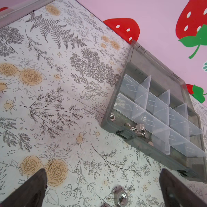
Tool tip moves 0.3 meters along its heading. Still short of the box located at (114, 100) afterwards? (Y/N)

N

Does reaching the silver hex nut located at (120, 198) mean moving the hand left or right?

Should be right.

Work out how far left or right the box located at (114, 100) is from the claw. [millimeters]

Estimate: 26 millimeters right.

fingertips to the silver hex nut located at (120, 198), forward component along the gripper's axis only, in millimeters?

Still 67 millimeters.

